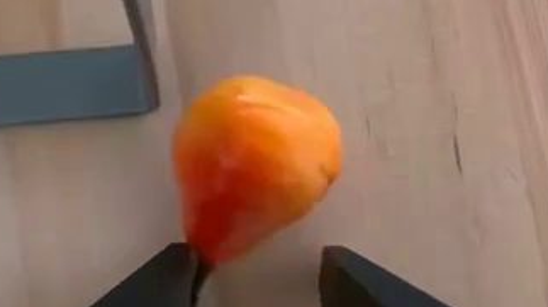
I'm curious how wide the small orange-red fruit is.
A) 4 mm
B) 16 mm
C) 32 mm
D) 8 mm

C

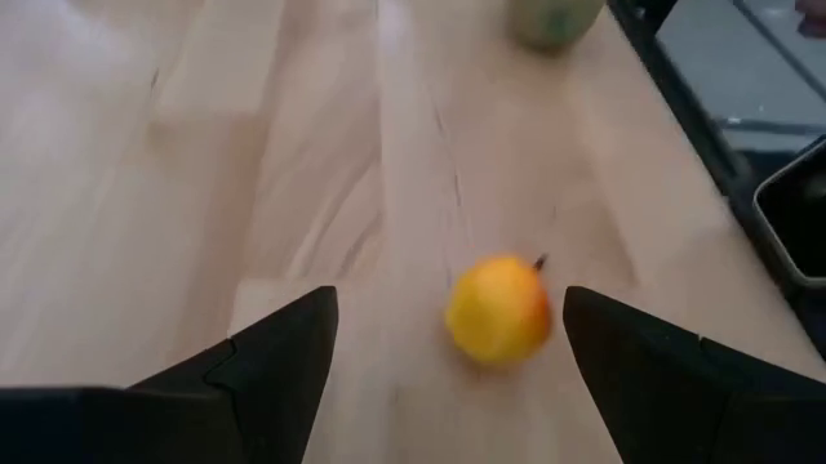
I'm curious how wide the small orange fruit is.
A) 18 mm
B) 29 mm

B

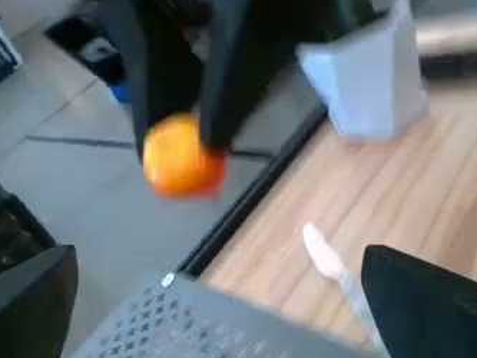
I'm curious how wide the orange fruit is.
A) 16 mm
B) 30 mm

B

